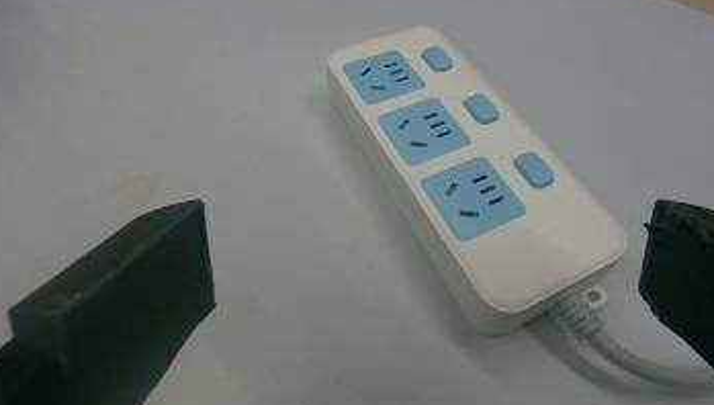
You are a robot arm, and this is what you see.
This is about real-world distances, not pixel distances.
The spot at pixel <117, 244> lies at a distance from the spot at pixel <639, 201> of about 23 centimetres.
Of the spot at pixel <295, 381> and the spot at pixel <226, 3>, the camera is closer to the spot at pixel <295, 381>.
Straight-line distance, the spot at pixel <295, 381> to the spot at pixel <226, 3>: 26 centimetres.
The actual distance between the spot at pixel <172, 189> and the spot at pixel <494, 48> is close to 21 centimetres.
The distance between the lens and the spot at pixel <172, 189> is 23 centimetres.
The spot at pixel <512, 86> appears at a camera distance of 27 centimetres.
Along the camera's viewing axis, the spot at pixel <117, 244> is 7 centimetres out.
